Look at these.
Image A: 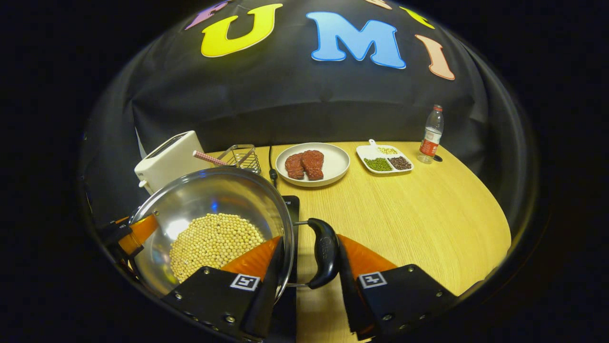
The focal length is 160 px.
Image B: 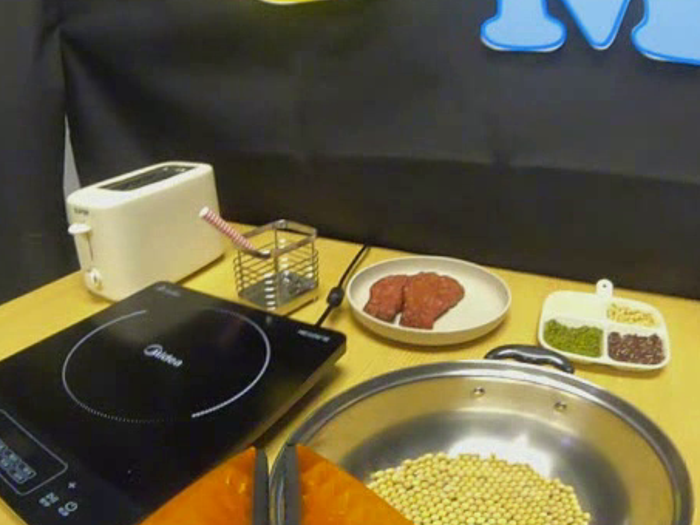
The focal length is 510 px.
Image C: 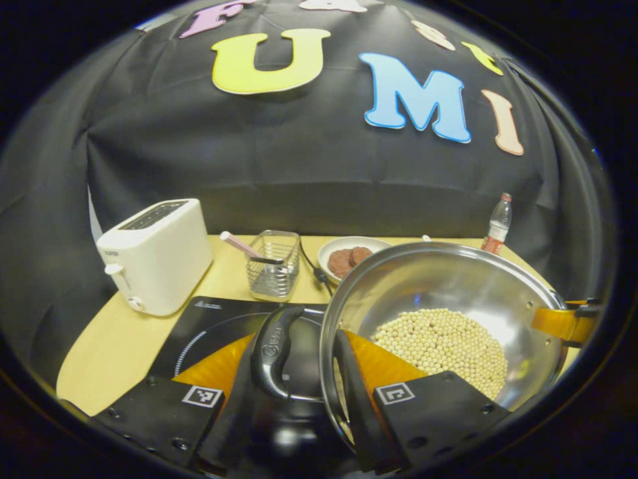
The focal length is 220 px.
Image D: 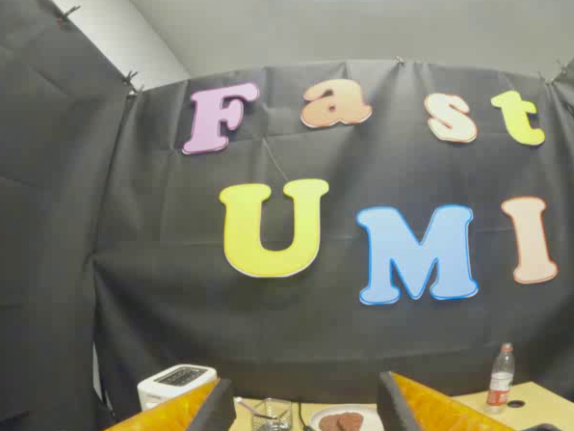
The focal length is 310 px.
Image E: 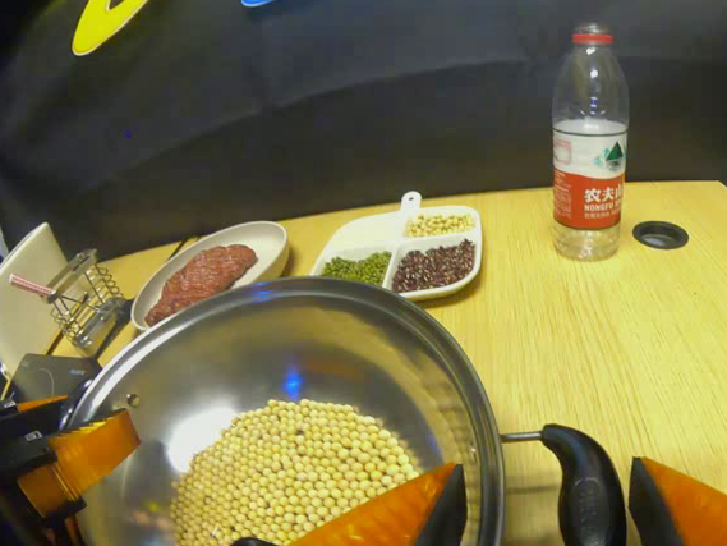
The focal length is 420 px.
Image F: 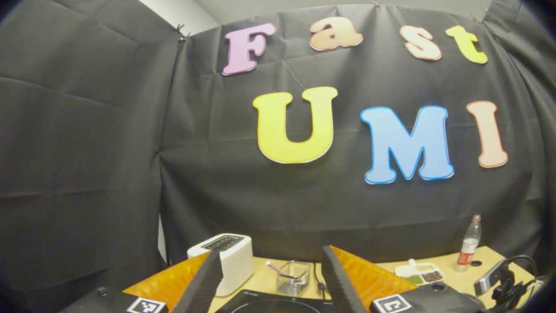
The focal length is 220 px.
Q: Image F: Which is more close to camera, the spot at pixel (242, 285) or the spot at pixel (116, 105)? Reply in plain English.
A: Of the spot at pixel (242, 285) and the spot at pixel (116, 105), the one in front from the camera's view is the spot at pixel (242, 285).
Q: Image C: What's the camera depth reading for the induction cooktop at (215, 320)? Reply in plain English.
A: The distance from the camera to the induction cooktop at (215, 320) is 21.4 centimetres.
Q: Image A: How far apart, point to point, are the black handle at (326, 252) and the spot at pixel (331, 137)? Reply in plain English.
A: The black handle at (326, 252) and the spot at pixel (331, 137) are 48.7 centimetres apart.
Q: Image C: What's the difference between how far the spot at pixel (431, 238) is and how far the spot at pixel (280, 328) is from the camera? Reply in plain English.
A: The spot at pixel (431, 238) is farther from the camera than the spot at pixel (280, 328) by 44.6 centimetres.
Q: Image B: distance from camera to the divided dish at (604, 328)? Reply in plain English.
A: The camera is separated from the divided dish at (604, 328) by 52.9 centimetres.
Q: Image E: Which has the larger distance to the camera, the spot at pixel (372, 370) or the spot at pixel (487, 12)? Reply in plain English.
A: Of the spot at pixel (372, 370) and the spot at pixel (487, 12), the one sitting further away is the spot at pixel (487, 12).
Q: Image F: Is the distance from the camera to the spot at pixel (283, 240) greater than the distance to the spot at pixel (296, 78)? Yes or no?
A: no
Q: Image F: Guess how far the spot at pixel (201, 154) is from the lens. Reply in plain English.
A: The distance from the camera to the spot at pixel (201, 154) comes out to 90.5 centimetres.
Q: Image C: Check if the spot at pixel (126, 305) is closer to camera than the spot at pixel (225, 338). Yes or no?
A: no
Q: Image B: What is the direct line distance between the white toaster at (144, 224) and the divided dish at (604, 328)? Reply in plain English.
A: The segment joining the white toaster at (144, 224) and the divided dish at (604, 328) has a length of 57.9 centimetres.
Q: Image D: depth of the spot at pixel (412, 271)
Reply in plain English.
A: The depth of the spot at pixel (412, 271) is 80.9 centimetres.
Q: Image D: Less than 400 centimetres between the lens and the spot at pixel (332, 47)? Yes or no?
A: yes
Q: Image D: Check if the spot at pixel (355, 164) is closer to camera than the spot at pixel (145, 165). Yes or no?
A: yes
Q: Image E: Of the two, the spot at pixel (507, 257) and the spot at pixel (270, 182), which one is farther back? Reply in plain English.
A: Of the two, the spot at pixel (507, 257) and the spot at pixel (270, 182), the farther is the spot at pixel (270, 182).
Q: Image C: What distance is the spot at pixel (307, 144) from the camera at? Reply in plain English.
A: Looking through the camera, the spot at pixel (307, 144) is about 45.9 centimetres away.
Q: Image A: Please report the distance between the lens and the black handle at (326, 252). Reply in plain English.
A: Along the camera's viewing axis, the black handle at (326, 252) is 10.3 centimetres out.
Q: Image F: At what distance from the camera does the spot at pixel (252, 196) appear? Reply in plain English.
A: The camera is separated from the spot at pixel (252, 196) by 80.9 centimetres.
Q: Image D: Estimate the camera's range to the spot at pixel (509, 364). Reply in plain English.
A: By my estimate, the spot at pixel (509, 364) is 50.8 centimetres from the camera.
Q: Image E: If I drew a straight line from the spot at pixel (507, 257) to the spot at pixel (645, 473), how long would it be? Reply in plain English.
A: The spot at pixel (507, 257) and the spot at pixel (645, 473) are 26.8 centimetres apart.
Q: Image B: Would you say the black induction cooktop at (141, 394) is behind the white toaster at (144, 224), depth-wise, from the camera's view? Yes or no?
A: no
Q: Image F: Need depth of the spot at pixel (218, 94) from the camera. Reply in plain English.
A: In camera coordinates, the spot at pixel (218, 94) has a depth of 99.2 centimetres.
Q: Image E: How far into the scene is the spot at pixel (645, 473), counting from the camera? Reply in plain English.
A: Measured from the camera, the spot at pixel (645, 473) is 9.4 centimetres away.
